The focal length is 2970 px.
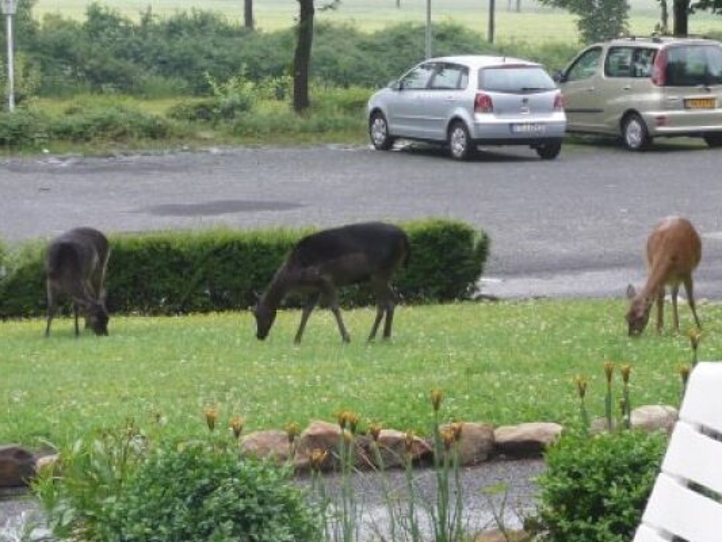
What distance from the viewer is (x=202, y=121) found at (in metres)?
65.2

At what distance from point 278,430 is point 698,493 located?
28.1ft

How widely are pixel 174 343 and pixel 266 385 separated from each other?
16.6 ft

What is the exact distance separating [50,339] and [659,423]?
11.1m

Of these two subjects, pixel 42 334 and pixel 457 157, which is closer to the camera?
pixel 42 334

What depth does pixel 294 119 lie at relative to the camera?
63545mm

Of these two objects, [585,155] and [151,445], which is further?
[585,155]

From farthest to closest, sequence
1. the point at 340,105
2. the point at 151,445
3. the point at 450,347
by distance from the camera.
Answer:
the point at 340,105
the point at 450,347
the point at 151,445

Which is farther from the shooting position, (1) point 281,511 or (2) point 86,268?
(2) point 86,268

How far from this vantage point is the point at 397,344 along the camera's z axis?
23.6 m

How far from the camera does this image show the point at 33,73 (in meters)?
69.4

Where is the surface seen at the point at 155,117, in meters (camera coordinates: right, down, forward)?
(-4.26, -3.18, 61.56)

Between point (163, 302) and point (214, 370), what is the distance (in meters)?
9.46

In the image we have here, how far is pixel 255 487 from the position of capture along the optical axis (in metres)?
9.69

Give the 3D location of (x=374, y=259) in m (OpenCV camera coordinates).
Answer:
(0.11, -0.09, 23.76)

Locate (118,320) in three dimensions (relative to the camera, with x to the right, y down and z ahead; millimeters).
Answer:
(-2337, 477, 28650)

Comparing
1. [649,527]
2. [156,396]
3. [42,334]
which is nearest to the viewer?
[649,527]

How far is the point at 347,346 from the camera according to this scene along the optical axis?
23.8m

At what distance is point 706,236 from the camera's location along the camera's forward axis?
37.5 m

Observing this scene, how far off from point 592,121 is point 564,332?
37.1 m

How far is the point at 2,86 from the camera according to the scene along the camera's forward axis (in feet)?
211

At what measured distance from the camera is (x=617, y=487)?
1054 cm

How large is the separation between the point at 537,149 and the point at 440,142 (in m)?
1.84
